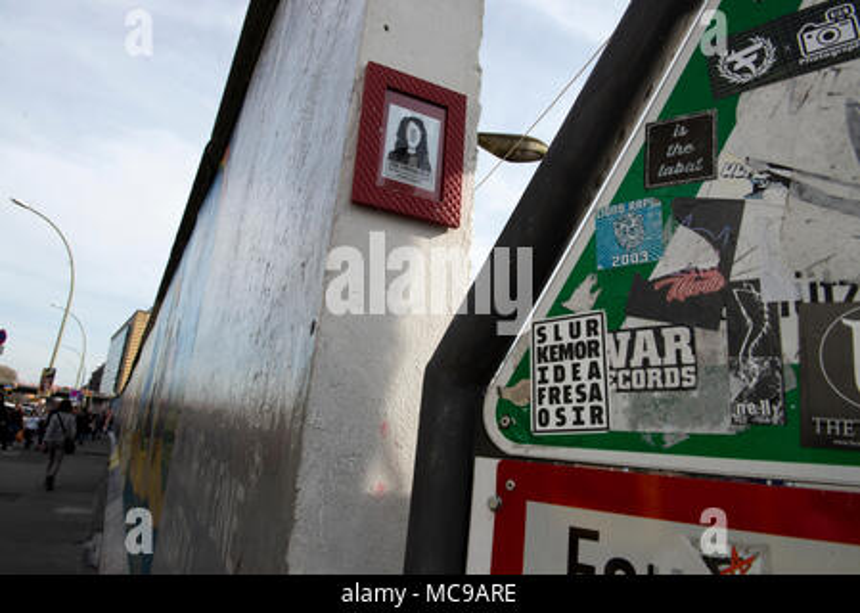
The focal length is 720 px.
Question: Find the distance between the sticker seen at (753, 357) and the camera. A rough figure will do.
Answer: 59 cm

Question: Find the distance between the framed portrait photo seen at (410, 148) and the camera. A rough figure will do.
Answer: 102 cm

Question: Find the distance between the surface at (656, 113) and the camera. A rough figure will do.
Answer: 68 cm

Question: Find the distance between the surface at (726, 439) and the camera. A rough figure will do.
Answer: 58 cm

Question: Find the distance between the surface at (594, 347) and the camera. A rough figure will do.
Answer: 66 cm

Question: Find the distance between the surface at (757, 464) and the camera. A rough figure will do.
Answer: 57 cm

